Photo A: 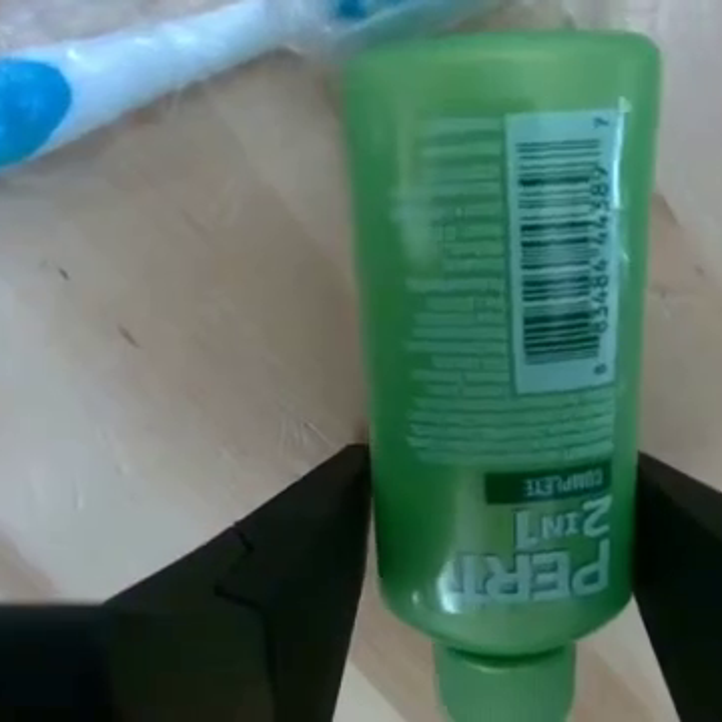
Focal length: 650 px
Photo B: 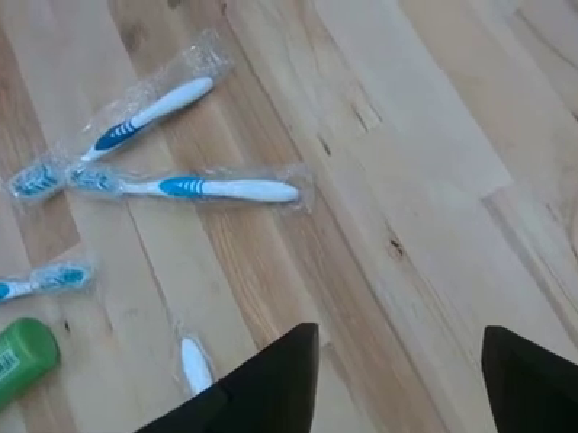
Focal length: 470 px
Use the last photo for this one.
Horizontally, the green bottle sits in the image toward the left.
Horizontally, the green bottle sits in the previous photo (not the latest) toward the right.
